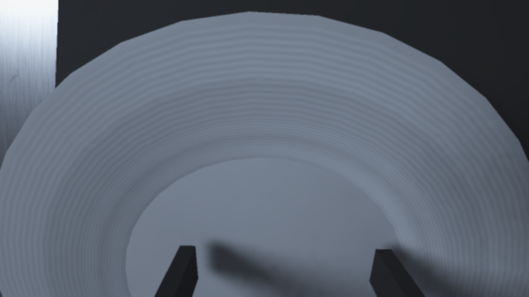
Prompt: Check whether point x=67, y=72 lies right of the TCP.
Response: no

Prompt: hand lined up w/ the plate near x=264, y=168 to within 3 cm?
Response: no

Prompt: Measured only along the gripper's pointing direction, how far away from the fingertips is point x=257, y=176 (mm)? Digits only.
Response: 7

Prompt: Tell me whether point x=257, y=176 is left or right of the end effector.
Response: left

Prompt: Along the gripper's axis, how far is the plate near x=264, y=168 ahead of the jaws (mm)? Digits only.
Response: 7

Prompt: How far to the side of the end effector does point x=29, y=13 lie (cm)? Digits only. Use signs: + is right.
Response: -9.9

